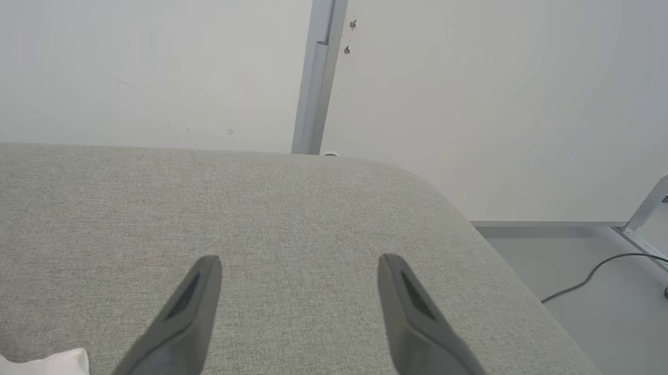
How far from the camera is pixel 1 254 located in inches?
8.67

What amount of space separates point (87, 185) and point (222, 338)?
0.193 m

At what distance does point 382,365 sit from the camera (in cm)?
23.1

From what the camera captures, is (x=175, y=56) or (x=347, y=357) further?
(x=175, y=56)

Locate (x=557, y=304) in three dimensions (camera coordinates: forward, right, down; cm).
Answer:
(96.9, 53.2, 28.1)

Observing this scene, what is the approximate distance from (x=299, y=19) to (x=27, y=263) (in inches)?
18.00

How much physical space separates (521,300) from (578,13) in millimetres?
661

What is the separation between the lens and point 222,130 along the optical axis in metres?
0.593

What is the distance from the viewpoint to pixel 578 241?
1237mm

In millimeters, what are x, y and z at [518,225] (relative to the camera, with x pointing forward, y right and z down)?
(1075, 484, 102)

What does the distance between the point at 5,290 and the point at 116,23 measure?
0.387 m

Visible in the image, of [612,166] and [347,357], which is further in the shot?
[612,166]

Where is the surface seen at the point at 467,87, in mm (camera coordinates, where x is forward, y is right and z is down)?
(763, 249, -187)

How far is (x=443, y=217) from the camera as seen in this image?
42.0 centimetres

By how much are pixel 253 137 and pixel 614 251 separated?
116.2 centimetres

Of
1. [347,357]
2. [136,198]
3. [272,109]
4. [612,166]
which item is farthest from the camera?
[612,166]

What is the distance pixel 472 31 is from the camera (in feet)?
2.298

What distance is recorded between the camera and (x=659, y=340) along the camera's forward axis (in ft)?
3.077

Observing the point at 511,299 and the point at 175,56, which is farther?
the point at 175,56

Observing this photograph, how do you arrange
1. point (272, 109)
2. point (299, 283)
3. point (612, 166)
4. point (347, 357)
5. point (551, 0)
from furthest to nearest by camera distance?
point (612, 166)
point (551, 0)
point (272, 109)
point (299, 283)
point (347, 357)

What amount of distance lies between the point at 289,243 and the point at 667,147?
1.183 metres

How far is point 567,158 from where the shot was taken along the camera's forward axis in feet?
3.184

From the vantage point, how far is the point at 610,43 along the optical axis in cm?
81.6
